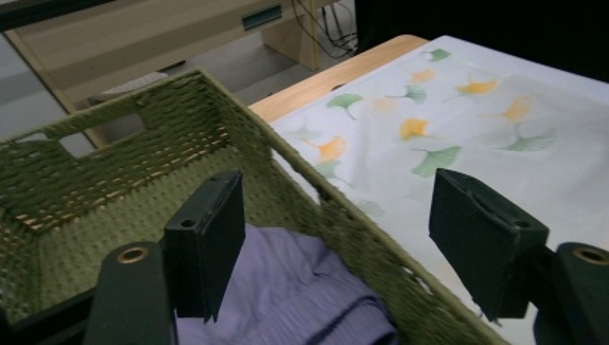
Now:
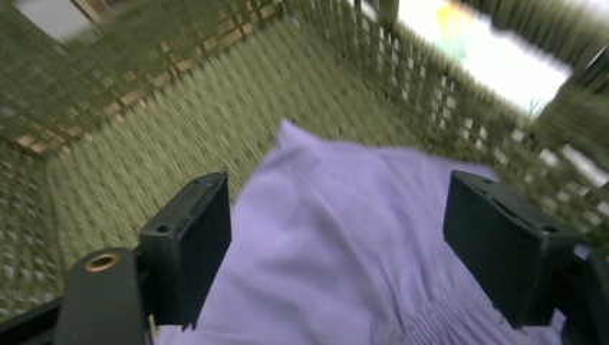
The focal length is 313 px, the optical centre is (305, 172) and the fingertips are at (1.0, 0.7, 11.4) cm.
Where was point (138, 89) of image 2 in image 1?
[121, 189]
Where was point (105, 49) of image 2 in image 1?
[105, 164]
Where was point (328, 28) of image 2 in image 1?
[252, 156]
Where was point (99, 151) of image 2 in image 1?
[83, 230]
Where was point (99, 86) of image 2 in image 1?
[94, 187]
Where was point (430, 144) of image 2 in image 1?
[303, 228]
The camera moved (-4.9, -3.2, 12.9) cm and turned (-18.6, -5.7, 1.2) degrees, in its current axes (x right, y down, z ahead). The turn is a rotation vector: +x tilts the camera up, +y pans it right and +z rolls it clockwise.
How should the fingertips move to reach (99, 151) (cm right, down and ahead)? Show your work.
In image 1: (83, 230)
Lens distortion: small
Corrected for the turn = (83, 230) rotated by (18.6, 5.7, -1.2) degrees = (129, 131)
Shift in x = 129 - 99 = 30 px
Pixels from centre = 129 - 305 = -176 px
Depth = (focal length × move right - pixels from centre × move ahead) / shift = (313 × (-4.9) - (-176) × 12.9) / 30 = (-1533.7 - (-2270.4)) / 30 = 736.7 / 30 = 24.6 cm
Right of the camera = (x - centre x) × depth / focal length = (99 - 305) × 24.6 / 313 = -16.2 cm
Down from the camera = (y - centre y) × depth / focal length = (151 - 172) × 24.6 / 313 = -1.7 cm
Offset = (right, down, depth) - fingertips = (-16.2, -1.7, 24.6) - (1.0, 0.7, 11.4) = (-17.2, -2.4, 13.2) cm
If I closed now, would that point be between the fingertips? no
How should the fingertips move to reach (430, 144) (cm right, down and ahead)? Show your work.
In image 1: (303, 228)
Lens distortion: small
Corrected for the turn = (303, 228) rotated by (18.6, 5.7, -1.2) degrees = (335, 125)
Shift in x = 335 - 430 = -95 px
Pixels from centre = 335 - 305 = 30 px
Depth = (focal length × move right - pixels from centre × move ahead) / shift = (313 × (-4.9) - 30 × 12.9) / (-95) = (-1533.7 - 387) / (-95) = -1920.7 / (-95) = 20.2 cm
Right of the camera = (x - centre x) × depth / focal length = (430 - 305) × 20.2 / 313 = 8.1 cm
Down from the camera = (y - centre y) × depth / focal length = (144 - 172) × 20.2 / 313 = -1.8 cm
Offset = (right, down, depth) - fingertips = (8.1, -1.8, 20.2) - (1.0, 0.7, 11.4) = (7.1, -2.5, 8.8) cm
If I closed now, would that point be between the fingertips? no
